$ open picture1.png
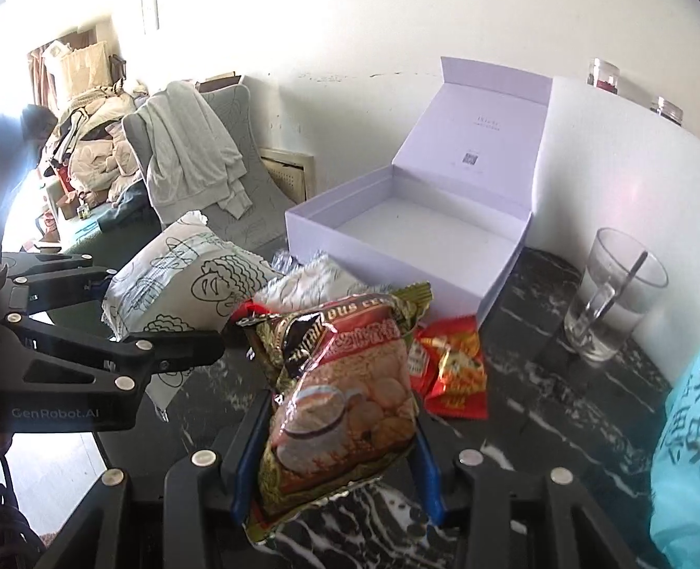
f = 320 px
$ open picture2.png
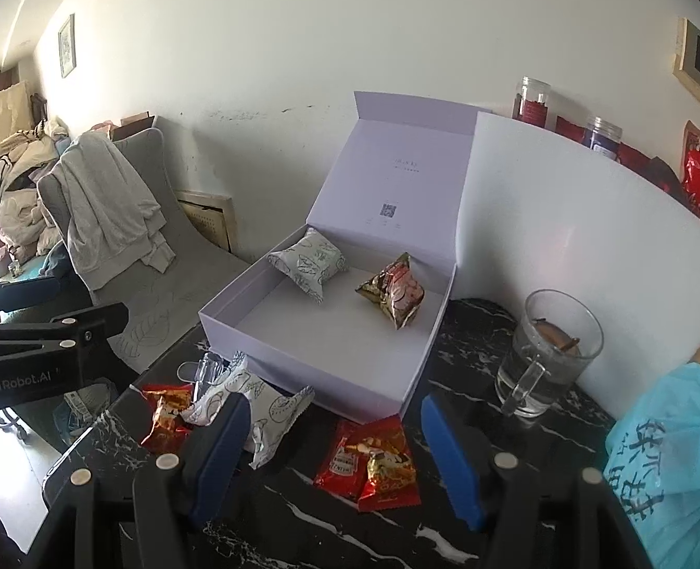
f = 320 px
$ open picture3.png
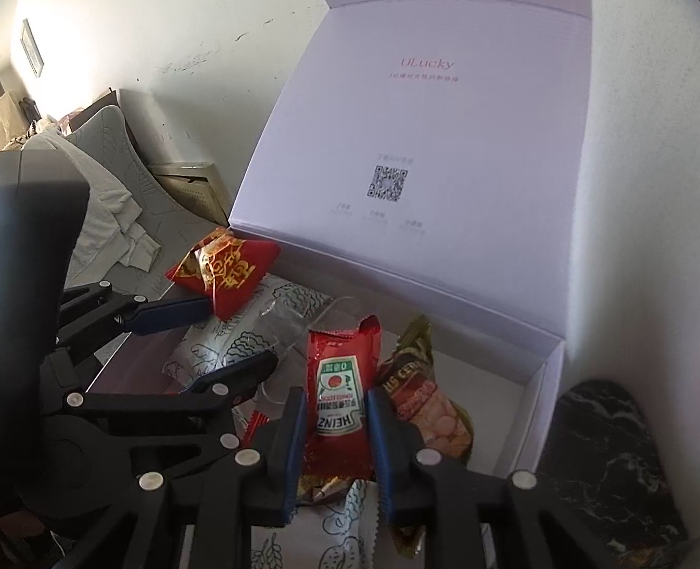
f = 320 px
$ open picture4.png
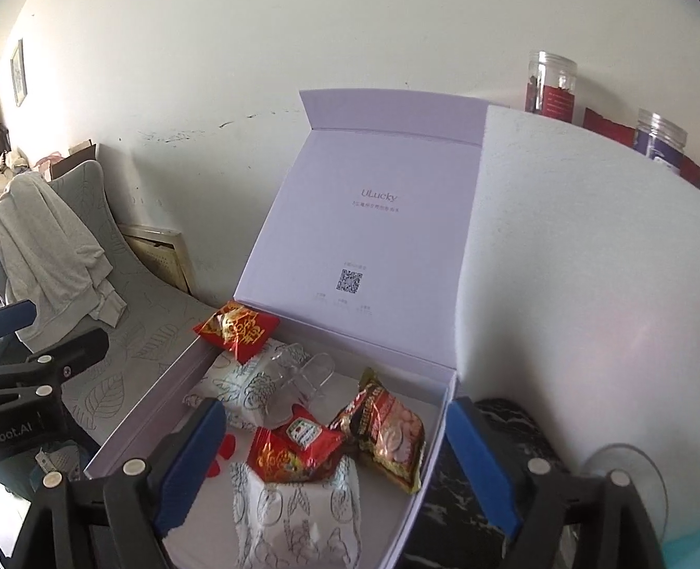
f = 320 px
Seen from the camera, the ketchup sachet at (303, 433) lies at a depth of twenty-two centimetres.
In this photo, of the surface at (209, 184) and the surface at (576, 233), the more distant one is the surface at (209, 184).
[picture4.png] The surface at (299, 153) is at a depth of thirty-five centimetres.
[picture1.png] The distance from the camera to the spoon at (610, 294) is twenty centimetres.
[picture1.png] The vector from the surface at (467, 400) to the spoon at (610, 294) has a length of fifteen centimetres.
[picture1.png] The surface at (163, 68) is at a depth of one hundred thirty-three centimetres.
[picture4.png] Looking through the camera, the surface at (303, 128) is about forty-seven centimetres away.
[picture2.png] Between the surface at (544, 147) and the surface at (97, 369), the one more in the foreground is the surface at (544, 147).
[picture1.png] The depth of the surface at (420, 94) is sixty-four centimetres.
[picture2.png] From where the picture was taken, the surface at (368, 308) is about forty centimetres away.
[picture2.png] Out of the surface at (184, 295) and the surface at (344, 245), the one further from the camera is the surface at (184, 295).
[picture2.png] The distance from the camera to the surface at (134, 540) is sixteen centimetres.
